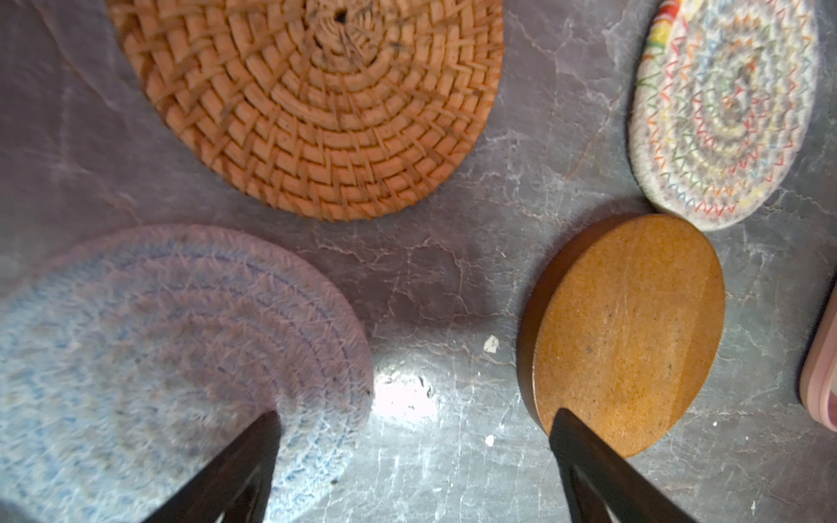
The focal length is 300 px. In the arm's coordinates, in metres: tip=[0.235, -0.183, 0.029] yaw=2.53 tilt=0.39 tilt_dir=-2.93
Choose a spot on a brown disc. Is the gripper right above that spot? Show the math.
Brown disc: at (628, 330)
Spot straight below the gripper: (397, 387)
Offset right in the image ≈ 0.100 m
Offset up in the image ≈ 0.015 m
Image right, in the arm's axes = (cos(yaw), sin(yaw)) = (cos(2.53), sin(2.53)) = (-0.819, 0.574)
Image up, in the arm's axes = (-sin(yaw), cos(yaw)) = (-0.574, -0.819)
Move = offset right · image right + offset up · image up = 0.100 · (-0.819, 0.574) + 0.015 · (-0.574, -0.819) = (-0.091, 0.045) m
Target = tip + move = (0.235, -0.183) + (-0.091, 0.045) = (0.144, -0.138) m
Distance to move = √((-0.091)² + 0.045²) = 0.102 m
Lined up (within 0.02 m)? 0.102 ≥ 0.02, so no
